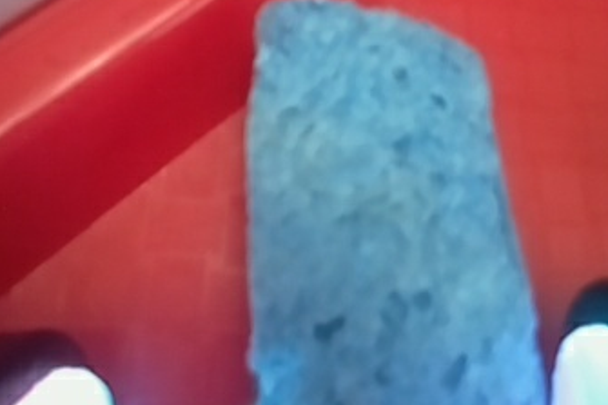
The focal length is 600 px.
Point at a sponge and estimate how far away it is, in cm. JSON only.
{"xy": [382, 280], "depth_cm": 5.3}
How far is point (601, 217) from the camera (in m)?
0.08
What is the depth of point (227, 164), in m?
0.08
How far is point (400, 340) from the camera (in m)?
0.05
